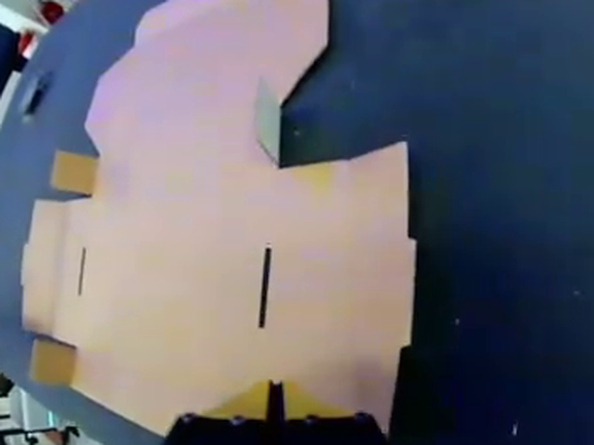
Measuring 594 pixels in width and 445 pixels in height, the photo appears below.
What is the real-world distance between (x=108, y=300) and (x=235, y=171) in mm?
147

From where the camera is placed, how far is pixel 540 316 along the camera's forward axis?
0.132 m

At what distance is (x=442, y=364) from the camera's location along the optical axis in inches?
5.73

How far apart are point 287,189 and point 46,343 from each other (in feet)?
0.786

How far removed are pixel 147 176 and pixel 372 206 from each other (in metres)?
0.179

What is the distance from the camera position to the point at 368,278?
0.541ft

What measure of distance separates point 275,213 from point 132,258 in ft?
0.408

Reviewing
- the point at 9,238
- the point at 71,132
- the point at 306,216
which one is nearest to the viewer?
the point at 306,216

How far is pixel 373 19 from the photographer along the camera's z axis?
207 mm

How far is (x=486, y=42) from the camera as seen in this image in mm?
171

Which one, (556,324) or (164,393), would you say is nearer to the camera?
(556,324)

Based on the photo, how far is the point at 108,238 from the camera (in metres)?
0.263

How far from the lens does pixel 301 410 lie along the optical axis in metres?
0.081

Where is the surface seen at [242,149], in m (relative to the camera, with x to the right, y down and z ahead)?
(-0.035, -0.048, 0.223)

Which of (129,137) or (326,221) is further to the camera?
(129,137)

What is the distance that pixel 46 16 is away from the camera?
2308 mm

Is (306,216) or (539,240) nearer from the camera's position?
(539,240)

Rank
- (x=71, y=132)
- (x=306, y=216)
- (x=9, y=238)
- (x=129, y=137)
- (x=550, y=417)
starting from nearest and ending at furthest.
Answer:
(x=550, y=417) < (x=306, y=216) < (x=129, y=137) < (x=71, y=132) < (x=9, y=238)

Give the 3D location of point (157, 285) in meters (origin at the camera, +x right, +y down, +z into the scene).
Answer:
(-0.096, 0.043, 0.228)

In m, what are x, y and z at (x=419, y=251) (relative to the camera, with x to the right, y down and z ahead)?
(0.059, 0.014, 0.164)

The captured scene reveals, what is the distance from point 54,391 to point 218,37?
14.75 inches

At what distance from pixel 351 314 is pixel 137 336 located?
0.157m

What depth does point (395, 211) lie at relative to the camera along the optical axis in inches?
6.03
